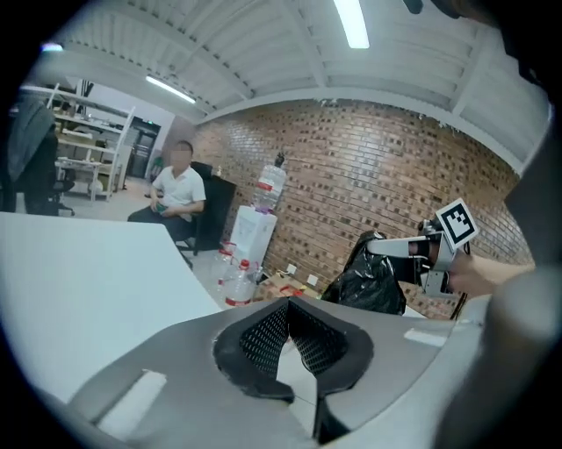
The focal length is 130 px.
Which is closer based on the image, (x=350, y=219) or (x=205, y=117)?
(x=350, y=219)

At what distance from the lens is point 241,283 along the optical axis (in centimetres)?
82.2

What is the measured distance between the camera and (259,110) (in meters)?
1.686

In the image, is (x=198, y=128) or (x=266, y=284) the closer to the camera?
(x=266, y=284)

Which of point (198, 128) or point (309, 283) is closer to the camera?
point (309, 283)

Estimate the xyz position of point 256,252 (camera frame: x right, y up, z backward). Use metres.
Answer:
(-0.254, -0.253, -1.262)

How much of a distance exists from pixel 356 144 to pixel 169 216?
185.6 cm

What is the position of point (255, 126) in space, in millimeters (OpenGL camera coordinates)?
(-404, 1500, -1689)

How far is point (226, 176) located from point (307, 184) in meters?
1.339

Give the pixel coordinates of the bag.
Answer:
(370, 281)

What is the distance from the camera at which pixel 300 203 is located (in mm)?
1317

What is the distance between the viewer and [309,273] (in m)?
1.238

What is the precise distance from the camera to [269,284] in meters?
1.046

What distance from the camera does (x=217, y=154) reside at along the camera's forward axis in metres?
2.109

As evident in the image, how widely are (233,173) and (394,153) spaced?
2.009m

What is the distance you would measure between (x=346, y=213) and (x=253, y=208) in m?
0.839

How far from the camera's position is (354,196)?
3.529 feet

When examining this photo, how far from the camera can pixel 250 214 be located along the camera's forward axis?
1178 millimetres
